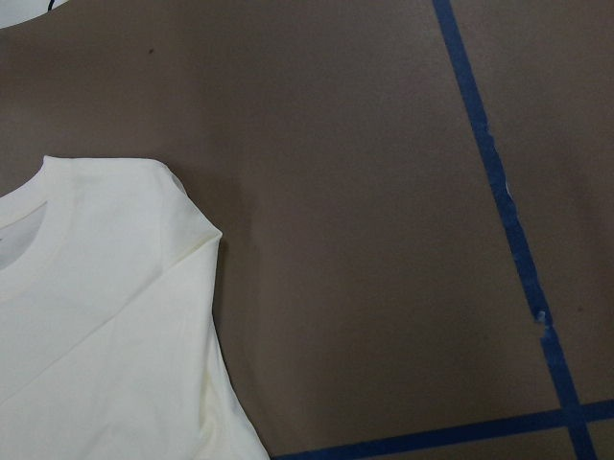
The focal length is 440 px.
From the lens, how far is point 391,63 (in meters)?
0.296

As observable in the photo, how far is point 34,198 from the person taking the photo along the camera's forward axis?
1.242 ft

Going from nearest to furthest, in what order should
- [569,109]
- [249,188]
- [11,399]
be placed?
[569,109] → [249,188] → [11,399]

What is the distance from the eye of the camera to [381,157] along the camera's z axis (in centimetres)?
29.4

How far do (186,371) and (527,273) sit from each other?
235mm

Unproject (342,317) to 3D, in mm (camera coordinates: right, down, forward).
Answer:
(22, 59, 295)

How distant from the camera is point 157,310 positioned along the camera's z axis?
0.329 meters

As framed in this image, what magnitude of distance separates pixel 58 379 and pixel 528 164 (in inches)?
15.09

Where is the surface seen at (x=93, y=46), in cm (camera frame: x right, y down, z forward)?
(-18.0, -15.3, 37.1)

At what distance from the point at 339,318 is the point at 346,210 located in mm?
73

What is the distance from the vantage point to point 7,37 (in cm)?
39.8

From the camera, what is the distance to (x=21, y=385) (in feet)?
1.214

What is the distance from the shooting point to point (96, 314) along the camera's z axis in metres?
0.354

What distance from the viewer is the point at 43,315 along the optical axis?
1.206 feet

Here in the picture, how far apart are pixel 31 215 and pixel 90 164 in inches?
2.89

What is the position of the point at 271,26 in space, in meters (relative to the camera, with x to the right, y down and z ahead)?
(-0.026, -0.148, 0.324)

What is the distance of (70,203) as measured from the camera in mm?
367

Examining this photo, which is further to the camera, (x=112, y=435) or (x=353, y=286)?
(x=112, y=435)

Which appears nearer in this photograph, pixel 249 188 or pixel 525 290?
pixel 525 290

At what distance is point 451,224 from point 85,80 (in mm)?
315

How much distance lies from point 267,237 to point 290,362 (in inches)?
3.48

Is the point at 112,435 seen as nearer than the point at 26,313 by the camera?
Yes

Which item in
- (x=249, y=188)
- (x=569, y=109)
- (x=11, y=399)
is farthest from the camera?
(x=11, y=399)
